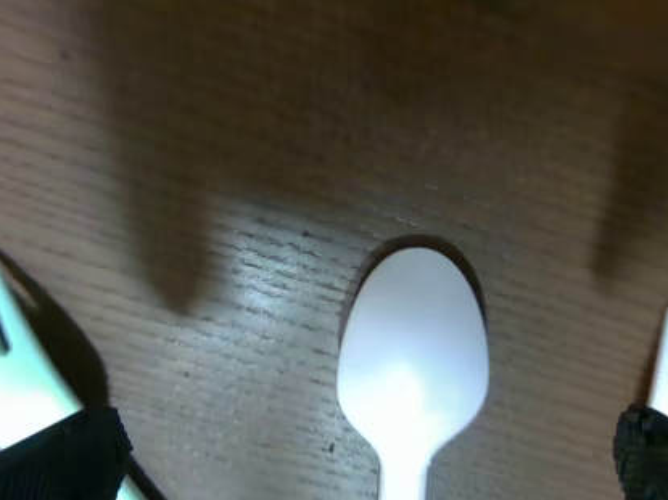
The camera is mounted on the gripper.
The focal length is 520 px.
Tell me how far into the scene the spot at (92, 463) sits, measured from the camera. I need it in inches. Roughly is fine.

~4 in

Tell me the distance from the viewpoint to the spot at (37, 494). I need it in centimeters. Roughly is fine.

~8 cm

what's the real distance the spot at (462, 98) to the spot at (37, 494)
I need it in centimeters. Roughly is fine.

~9 cm

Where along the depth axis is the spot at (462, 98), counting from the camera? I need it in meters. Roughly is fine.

~0.10 m

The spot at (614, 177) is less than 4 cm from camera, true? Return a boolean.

False

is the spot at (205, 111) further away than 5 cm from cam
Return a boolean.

True

